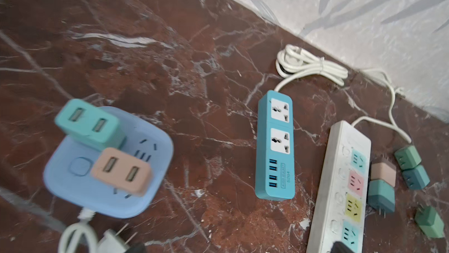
**Question:** The light-blue cube socket at (415, 176): how wide? No need to be exact.
**Answer:** About 5 cm, judging by the image.

**Question:** How long is it, the blue power strip at (275, 168)? No need to be exact.
**Answer:** I'd guess 16 cm.

**Question:** Please check if the blue power strip at (275, 168)'s width goes beyond 4 cm. (Y/N)
**Answer:** Y

